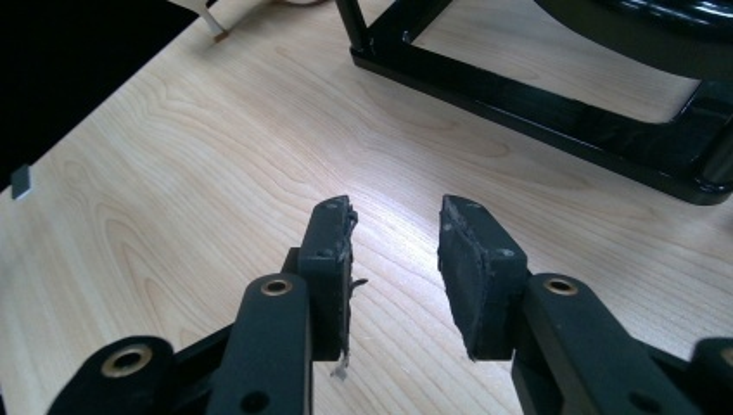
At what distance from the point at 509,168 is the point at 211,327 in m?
0.215

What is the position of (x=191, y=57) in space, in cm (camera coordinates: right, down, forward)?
(-19.5, -16.7, 41.8)

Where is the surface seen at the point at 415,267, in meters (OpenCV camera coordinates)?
(0.029, 0.035, 0.219)

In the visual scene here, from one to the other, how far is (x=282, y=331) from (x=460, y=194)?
18.9cm

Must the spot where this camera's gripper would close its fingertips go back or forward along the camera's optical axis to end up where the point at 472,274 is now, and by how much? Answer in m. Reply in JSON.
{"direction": "back", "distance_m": 0.032}

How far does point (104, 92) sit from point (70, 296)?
0.916 feet

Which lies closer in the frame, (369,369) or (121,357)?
(121,357)

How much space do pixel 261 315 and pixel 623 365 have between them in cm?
5.5

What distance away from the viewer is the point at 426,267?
218mm

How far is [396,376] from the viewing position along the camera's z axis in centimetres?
19.4

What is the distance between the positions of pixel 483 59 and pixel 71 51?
46.3 centimetres

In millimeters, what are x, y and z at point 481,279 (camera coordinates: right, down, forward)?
(23, 14, 75)

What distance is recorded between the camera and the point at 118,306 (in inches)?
10.89

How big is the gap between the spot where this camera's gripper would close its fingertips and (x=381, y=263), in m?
0.119

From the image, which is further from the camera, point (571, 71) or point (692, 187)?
point (571, 71)

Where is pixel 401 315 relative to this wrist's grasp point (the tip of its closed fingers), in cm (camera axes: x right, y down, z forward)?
(1.1, 5.4, 9.6)

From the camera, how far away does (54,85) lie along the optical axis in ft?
1.423

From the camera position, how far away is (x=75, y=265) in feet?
1.029

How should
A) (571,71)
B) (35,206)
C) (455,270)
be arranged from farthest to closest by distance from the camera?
(35,206), (571,71), (455,270)

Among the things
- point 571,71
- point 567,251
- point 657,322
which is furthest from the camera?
point 571,71

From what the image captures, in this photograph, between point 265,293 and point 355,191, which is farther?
point 355,191

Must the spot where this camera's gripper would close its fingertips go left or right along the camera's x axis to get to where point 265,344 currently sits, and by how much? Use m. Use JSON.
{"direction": "left", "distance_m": 0.024}

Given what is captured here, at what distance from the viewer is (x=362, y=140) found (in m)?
0.280

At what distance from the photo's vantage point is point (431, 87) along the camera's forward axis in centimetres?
27.2

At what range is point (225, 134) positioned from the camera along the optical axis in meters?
0.334

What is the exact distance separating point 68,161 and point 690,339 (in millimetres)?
522

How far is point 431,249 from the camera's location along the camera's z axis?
0.222 m
